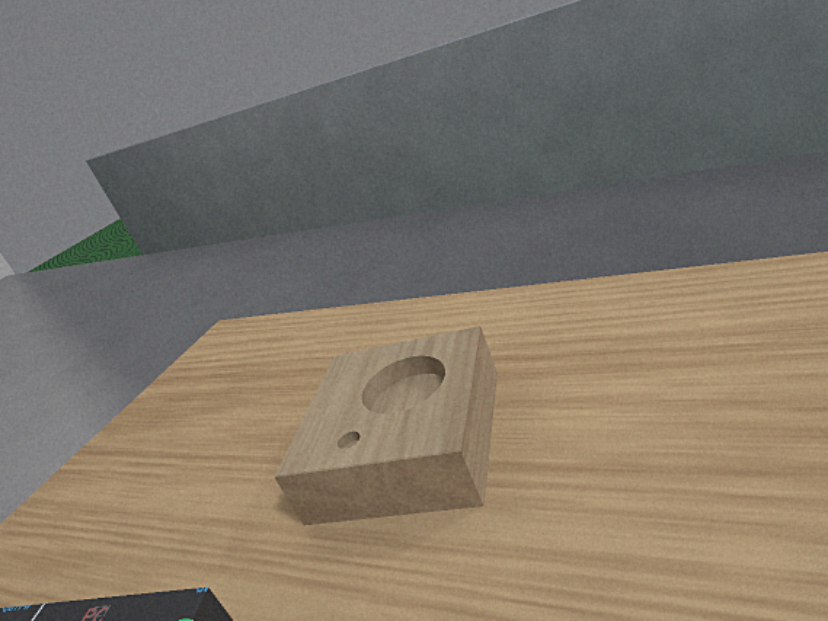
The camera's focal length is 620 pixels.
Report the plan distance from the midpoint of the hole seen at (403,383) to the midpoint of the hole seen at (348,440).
approximately 36 mm
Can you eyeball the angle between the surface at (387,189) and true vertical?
approximately 0°
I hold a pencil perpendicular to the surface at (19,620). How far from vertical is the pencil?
approximately 0°
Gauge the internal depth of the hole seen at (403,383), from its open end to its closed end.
approximately 10 mm
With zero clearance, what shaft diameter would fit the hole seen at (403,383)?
approximately 39 mm
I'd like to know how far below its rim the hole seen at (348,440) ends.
approximately 5 mm
